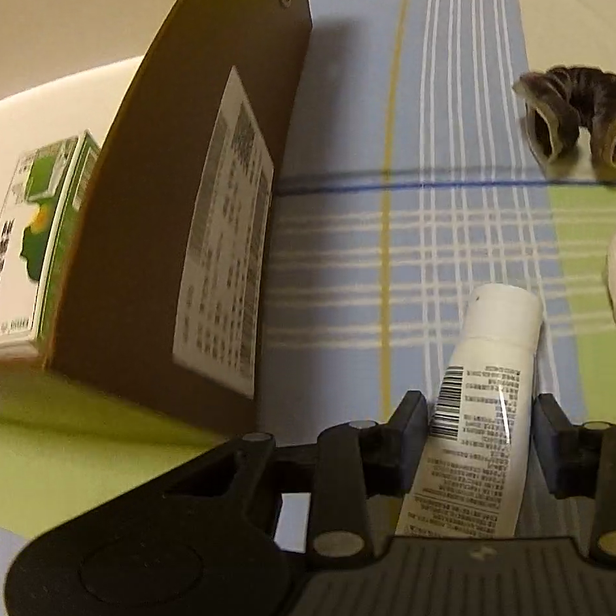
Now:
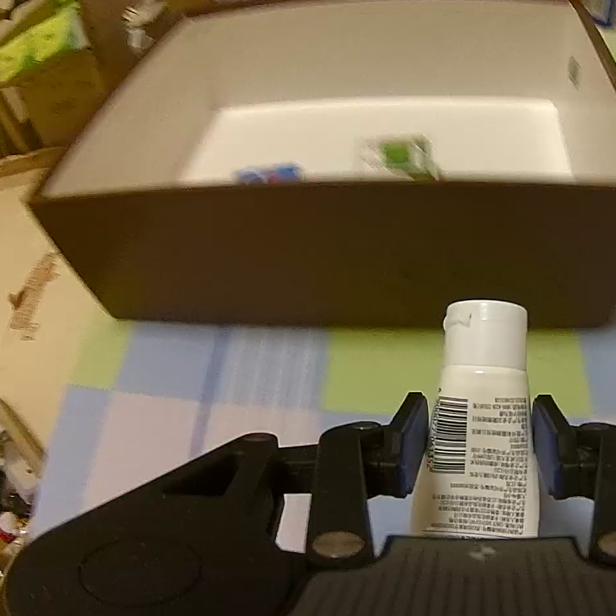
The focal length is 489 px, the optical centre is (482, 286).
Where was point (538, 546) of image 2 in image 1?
on the gripper
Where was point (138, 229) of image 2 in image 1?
out of view
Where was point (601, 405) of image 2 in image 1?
hidden
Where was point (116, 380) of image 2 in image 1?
out of view
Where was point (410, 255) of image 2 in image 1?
out of view
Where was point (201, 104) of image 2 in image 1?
out of view
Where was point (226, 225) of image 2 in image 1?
out of view
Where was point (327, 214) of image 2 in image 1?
out of view
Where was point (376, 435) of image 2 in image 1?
on the gripper
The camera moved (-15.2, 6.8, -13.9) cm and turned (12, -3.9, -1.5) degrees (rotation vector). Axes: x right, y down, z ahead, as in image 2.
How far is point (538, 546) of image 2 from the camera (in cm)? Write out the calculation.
Match in image 1: it moves with the camera, so can't triangulate
Estimated depth ≈ 6.1 cm
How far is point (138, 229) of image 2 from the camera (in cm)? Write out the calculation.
Match in image 1: out of view, so can't triangulate
Estimated depth ≈ 20.1 cm
